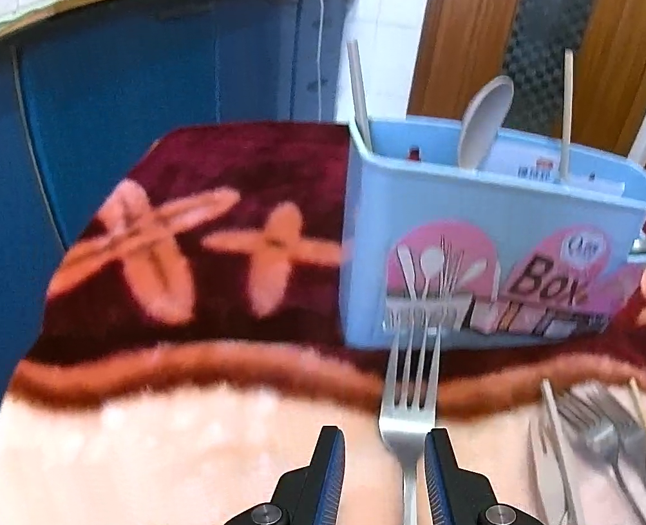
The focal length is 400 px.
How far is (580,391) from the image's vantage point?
0.590 feet

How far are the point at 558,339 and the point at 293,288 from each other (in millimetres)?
166

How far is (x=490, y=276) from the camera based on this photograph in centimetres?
17.4

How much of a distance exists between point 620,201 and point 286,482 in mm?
180

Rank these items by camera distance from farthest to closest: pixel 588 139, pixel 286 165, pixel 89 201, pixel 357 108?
pixel 588 139 → pixel 89 201 → pixel 286 165 → pixel 357 108

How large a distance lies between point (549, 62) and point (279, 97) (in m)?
0.898

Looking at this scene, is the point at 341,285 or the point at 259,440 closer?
the point at 259,440

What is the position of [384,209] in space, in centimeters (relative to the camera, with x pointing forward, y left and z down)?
(15.6, -2.4, -2.1)

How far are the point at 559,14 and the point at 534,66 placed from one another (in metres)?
0.224

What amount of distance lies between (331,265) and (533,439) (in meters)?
0.158

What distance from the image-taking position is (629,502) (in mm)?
126

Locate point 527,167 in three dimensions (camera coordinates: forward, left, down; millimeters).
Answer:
(203, -114, -59)

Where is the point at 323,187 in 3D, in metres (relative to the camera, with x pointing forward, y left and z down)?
(0.331, 0.001, -0.063)

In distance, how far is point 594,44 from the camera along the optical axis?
976 mm

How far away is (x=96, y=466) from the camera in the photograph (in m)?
0.146

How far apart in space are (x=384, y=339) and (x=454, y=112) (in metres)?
1.334

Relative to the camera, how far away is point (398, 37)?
1.305 m

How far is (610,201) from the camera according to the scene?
145 millimetres

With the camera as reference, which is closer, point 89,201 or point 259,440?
point 259,440

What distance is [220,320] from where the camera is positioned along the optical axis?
21.7 centimetres

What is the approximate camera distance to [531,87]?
1.170 m

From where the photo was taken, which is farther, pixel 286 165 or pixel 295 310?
pixel 286 165

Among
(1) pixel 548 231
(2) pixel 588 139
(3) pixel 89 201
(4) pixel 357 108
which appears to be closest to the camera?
(1) pixel 548 231
